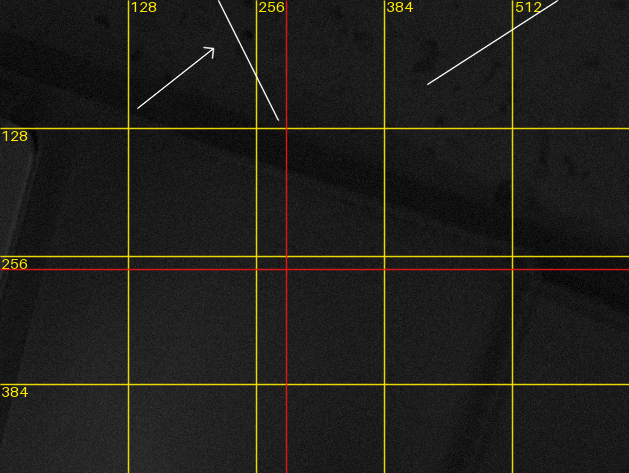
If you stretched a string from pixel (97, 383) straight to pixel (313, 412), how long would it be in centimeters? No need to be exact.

Measured point to point, pixel (97, 383) and pixel (313, 412) are 3 centimetres apart.

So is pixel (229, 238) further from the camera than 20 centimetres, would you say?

No

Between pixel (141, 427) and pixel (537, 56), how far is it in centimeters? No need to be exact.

Pixel (141, 427) lies at a distance from pixel (537, 56) of about 6 centimetres.

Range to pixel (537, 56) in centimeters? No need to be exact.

The range from the camera to pixel (537, 56) is 9 centimetres.

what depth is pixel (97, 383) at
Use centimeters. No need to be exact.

From where the picture was taken, pixel (97, 383) is about 10 centimetres away.

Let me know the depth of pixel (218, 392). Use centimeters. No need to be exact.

From where the picture was taken, pixel (218, 392) is about 10 centimetres away.

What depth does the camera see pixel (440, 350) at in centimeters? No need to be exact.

Looking through the camera, pixel (440, 350) is about 8 centimetres away.

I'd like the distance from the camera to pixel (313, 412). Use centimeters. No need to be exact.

Pixel (313, 412) is at a depth of 9 centimetres.

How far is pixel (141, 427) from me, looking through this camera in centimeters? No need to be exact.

Relative to the camera, pixel (141, 427) sits at a depth of 10 centimetres.

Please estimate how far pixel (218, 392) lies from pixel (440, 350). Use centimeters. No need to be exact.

The Euclidean distance from pixel (218, 392) to pixel (440, 350) measures 3 centimetres.

